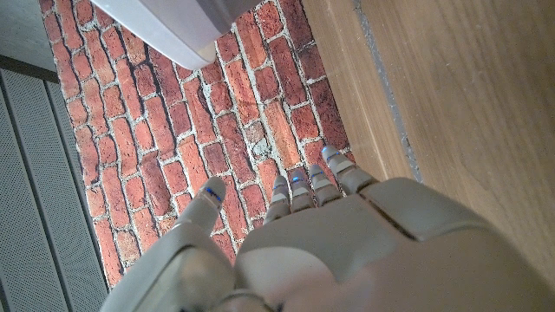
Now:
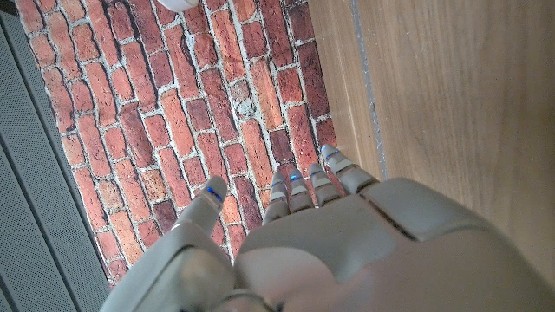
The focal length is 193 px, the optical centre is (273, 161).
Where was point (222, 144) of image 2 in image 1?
[239, 186]
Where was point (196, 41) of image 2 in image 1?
[212, 90]
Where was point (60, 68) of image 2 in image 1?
[90, 126]
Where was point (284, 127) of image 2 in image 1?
[302, 164]
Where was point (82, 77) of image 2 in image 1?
[109, 132]
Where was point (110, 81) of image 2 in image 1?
[133, 134]
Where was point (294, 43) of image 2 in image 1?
[306, 82]
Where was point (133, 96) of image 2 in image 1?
[153, 146]
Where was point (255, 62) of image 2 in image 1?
[268, 104]
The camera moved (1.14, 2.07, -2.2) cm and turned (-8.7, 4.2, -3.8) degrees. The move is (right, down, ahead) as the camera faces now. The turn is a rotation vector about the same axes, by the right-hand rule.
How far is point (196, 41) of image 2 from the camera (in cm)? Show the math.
Same point in image 1: (212, 90)
Lens distortion: small, but non-square pixels can throw off triangulation
Estimated depth ≈ 54.1 cm
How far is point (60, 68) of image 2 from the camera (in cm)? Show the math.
Same point in image 1: (90, 126)
Lens distortion: small, but non-square pixels can throw off triangulation
Estimated depth ≈ 58.4 cm
